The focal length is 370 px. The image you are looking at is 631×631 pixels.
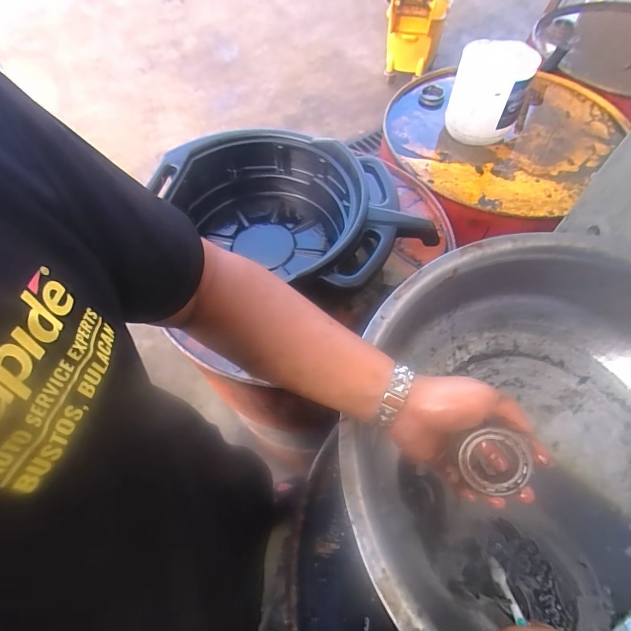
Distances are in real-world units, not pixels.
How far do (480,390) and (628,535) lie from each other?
0.34 m

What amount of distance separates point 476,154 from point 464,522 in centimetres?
75.7

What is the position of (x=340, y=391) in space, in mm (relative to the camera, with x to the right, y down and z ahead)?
(23, 71, 344)

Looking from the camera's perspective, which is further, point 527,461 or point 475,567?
point 475,567

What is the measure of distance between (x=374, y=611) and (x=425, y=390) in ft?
0.97

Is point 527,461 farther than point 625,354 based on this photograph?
No

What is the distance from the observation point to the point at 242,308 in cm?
34.3

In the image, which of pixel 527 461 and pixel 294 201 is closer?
pixel 527 461

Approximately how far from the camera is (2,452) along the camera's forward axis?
0.15 metres

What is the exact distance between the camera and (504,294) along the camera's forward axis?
21.11 inches

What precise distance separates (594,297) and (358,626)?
0.52 m

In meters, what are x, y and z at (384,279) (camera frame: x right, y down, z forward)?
(0.120, -0.063, 0.635)

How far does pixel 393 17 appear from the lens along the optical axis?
2.12 meters

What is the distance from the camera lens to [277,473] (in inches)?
48.04

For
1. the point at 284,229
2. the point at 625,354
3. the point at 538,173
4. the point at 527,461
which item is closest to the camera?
the point at 527,461

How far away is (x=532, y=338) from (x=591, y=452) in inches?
6.70

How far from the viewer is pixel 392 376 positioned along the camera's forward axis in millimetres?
338

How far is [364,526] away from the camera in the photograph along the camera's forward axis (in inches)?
14.23

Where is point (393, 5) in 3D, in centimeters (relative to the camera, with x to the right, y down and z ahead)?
(43.4, -173.3, 205.6)

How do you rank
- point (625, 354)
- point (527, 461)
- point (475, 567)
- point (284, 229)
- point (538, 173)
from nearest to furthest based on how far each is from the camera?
point (527, 461), point (475, 567), point (625, 354), point (284, 229), point (538, 173)

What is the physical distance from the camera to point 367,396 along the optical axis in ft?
1.11

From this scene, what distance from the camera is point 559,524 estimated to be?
1.514ft

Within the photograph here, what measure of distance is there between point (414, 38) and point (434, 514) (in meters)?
2.52
